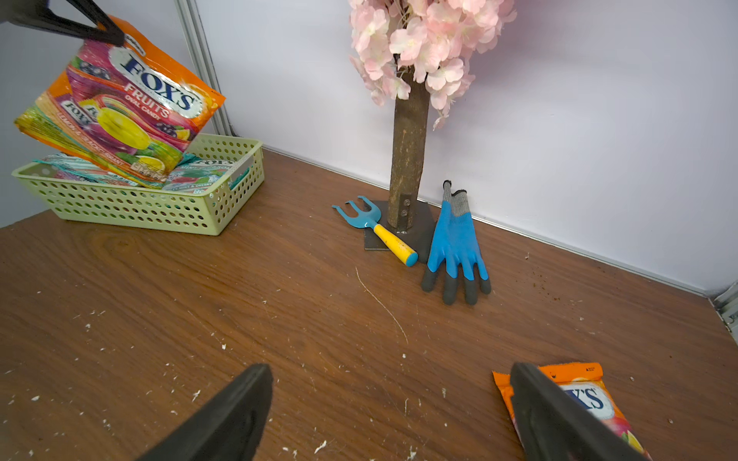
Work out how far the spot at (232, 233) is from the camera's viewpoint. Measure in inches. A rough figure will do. Its depth is about 19 inches.
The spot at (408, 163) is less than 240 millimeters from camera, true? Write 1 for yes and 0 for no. 0
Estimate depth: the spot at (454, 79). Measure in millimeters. Around 304 millimeters.
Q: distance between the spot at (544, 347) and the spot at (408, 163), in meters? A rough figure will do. Just about 0.31 meters.
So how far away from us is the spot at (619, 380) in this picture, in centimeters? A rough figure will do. 33 centimeters from the camera.
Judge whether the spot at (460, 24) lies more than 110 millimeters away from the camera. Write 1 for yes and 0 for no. 1
